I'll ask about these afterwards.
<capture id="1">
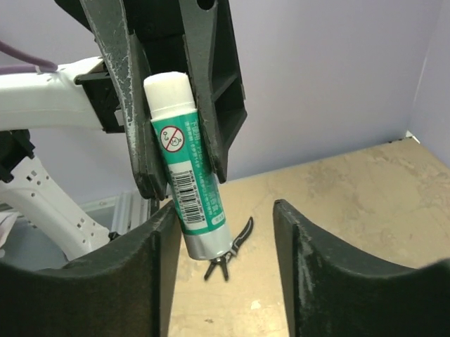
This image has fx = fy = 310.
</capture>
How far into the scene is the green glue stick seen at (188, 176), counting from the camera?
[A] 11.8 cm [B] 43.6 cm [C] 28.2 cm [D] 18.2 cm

[A] 11.8 cm

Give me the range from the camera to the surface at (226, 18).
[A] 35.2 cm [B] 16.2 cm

[B] 16.2 cm

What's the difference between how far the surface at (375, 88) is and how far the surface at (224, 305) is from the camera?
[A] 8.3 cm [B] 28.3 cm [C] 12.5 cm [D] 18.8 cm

[D] 18.8 cm

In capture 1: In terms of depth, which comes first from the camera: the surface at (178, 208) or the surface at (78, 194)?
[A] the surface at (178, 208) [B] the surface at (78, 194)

[A] the surface at (178, 208)

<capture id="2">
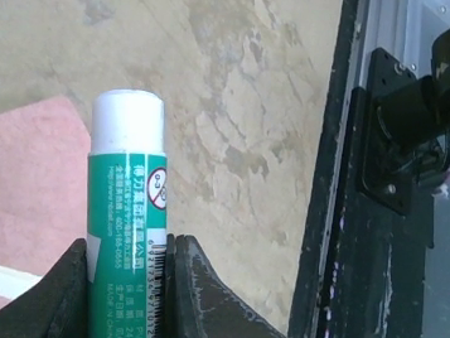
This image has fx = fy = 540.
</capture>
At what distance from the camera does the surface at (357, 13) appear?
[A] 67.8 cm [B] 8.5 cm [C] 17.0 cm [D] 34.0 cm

[A] 67.8 cm

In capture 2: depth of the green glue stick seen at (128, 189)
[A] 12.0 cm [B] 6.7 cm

[A] 12.0 cm

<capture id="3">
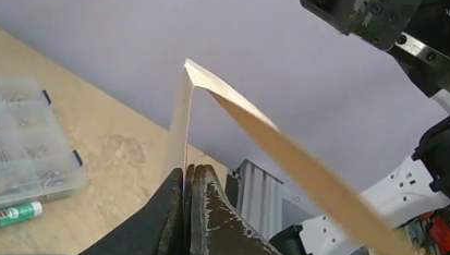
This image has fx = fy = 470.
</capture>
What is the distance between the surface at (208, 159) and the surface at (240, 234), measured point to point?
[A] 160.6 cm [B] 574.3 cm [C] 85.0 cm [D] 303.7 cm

[C] 85.0 cm

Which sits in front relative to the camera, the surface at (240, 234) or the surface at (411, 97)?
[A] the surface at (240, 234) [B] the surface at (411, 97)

[A] the surface at (240, 234)

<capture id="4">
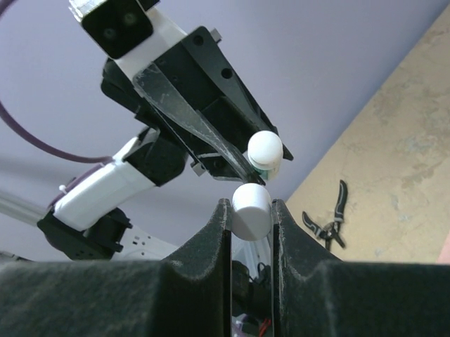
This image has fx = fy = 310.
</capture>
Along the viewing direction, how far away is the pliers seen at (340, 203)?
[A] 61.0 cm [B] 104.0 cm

[A] 61.0 cm

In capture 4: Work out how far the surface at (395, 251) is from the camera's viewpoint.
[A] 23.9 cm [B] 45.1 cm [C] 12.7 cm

[B] 45.1 cm

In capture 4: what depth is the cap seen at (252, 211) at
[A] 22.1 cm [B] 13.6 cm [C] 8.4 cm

[B] 13.6 cm

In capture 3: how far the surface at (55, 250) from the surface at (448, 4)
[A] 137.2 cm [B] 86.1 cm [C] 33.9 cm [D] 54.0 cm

[D] 54.0 cm

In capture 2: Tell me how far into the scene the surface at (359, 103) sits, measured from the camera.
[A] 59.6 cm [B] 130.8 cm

[A] 59.6 cm

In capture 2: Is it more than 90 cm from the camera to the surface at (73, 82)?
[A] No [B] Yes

[A] No

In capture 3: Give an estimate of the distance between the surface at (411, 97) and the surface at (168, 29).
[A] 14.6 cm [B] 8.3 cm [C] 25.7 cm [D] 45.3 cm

[D] 45.3 cm

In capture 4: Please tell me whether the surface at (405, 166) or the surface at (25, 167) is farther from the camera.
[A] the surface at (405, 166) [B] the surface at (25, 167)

[B] the surface at (25, 167)

